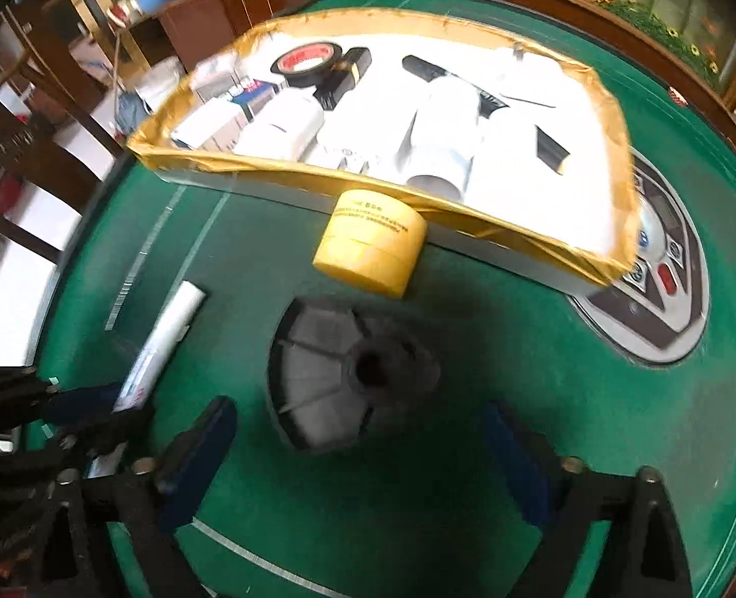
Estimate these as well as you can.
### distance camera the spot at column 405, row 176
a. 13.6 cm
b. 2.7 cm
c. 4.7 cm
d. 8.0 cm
a. 13.6 cm

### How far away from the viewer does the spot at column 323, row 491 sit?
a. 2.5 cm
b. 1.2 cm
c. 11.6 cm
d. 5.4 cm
c. 11.6 cm

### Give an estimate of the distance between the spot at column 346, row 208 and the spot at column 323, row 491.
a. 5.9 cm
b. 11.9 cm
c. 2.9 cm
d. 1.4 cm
b. 11.9 cm

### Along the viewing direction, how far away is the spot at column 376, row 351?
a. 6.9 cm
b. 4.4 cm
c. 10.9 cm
c. 10.9 cm

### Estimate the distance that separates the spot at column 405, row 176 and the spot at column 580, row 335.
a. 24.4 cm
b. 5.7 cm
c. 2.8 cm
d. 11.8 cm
d. 11.8 cm

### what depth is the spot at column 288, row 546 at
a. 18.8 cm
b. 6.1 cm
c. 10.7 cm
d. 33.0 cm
c. 10.7 cm

